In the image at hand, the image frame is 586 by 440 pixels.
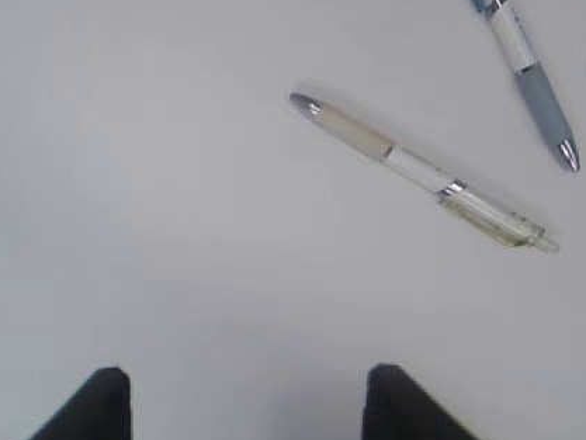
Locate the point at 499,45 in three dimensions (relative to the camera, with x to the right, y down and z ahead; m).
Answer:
(0.100, -0.085, 0.351)

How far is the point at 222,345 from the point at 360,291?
0.073m

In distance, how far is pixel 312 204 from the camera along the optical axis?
13.48 inches

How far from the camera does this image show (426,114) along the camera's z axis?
13.70 inches

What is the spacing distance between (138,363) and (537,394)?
0.197 m

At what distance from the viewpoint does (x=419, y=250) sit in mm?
347

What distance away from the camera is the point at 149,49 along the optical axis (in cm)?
33.6

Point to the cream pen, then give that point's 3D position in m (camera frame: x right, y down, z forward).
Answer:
(425, 172), at (0.063, -0.023, 0.339)

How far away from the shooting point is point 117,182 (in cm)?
33.4

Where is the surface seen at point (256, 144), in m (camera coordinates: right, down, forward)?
(-0.018, -0.037, 0.340)

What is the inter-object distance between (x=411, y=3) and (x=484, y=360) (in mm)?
179

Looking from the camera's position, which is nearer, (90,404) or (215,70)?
(90,404)

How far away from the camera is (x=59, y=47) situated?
13.06 inches

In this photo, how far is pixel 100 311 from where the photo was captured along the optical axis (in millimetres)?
332

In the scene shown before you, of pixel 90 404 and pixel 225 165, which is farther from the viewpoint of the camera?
pixel 225 165

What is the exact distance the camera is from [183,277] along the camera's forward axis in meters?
0.336

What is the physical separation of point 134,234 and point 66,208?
0.115ft
